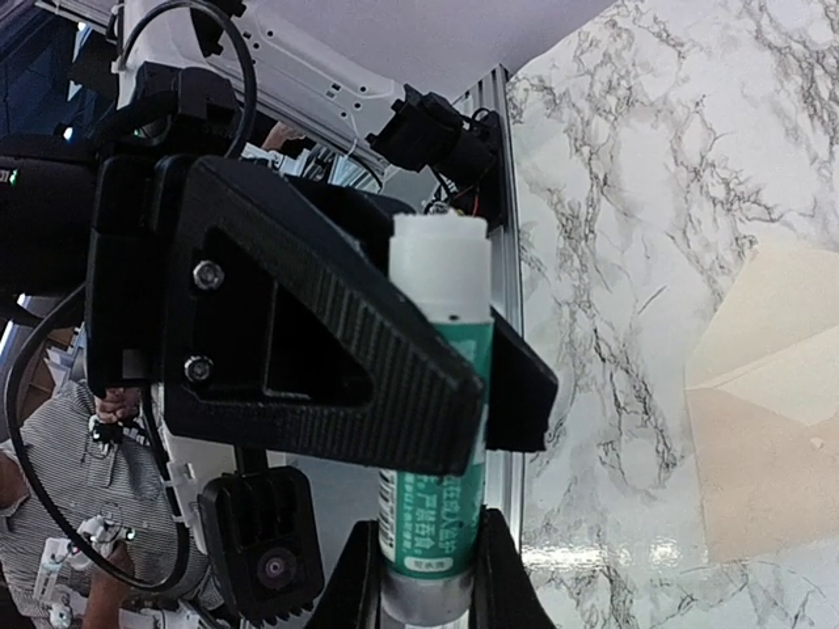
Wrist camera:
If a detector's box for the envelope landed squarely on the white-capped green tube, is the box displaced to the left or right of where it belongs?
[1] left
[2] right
1
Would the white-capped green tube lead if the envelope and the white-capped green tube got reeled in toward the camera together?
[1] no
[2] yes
2
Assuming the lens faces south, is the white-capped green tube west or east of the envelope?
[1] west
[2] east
2
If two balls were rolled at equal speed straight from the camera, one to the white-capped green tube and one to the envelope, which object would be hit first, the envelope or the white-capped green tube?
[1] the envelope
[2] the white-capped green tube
2
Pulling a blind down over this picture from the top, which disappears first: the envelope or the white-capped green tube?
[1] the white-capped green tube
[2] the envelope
1
